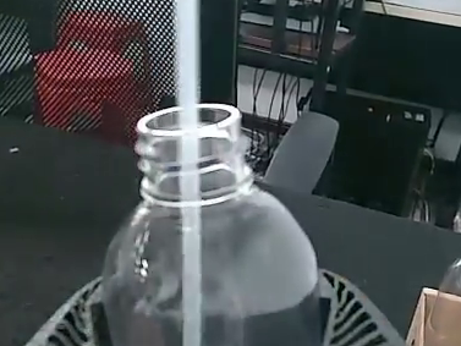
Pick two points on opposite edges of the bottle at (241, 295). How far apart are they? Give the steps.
Real size ≈ 4.4 cm
Opposite edges: (103, 297), (319, 294)
Size in the image = √((319 - 103)² + (297 - 294)²) = 216 px
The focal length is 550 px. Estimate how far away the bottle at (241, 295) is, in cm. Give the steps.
Depth = focal length · real size / size in the image = 550 · 4.4 / 216 = 11.2 cm
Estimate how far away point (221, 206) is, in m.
0.105
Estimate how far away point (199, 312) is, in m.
0.105
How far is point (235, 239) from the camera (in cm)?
10.6
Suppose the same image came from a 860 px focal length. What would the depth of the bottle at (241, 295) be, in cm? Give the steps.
Depth = focal length · real size / size in the image = 860 · 4.4 / 216 = 17.5 cm
